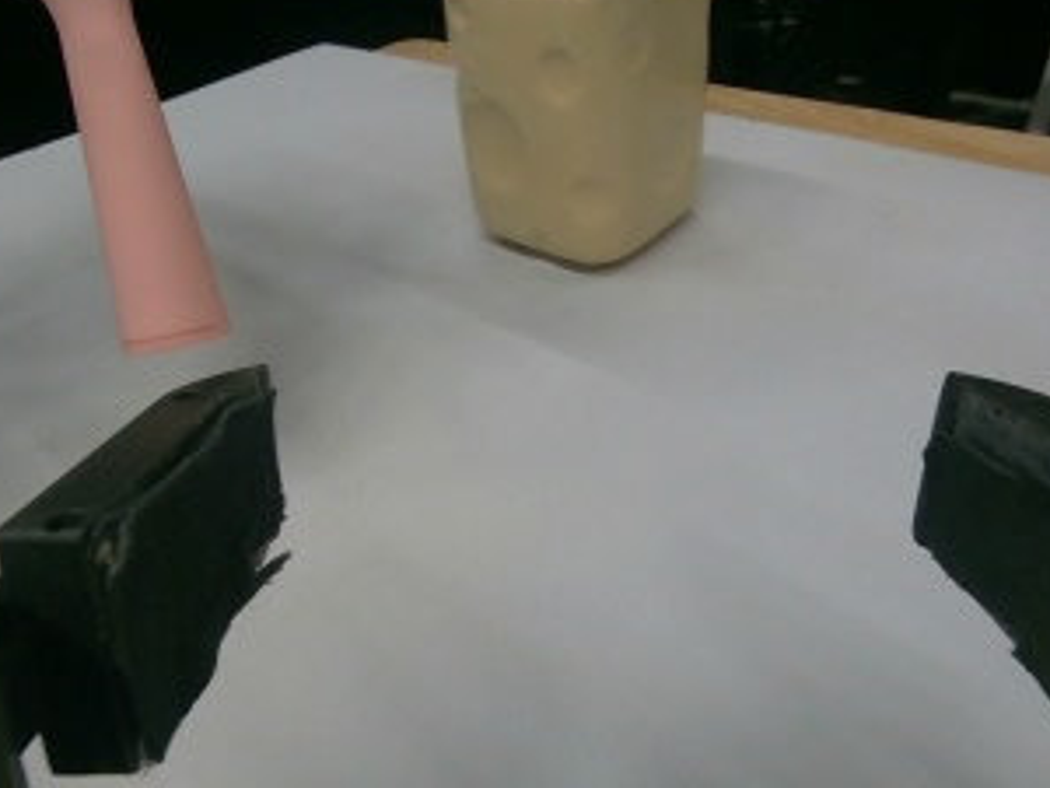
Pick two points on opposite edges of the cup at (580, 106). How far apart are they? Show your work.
Physical size ~ 9.7 cm
Edge pixels: (460, 106), (701, 106)
Size in the image = 701 - 460 = 241 px
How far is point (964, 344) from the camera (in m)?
0.260
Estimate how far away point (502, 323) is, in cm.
29.7
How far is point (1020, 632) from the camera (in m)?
0.079
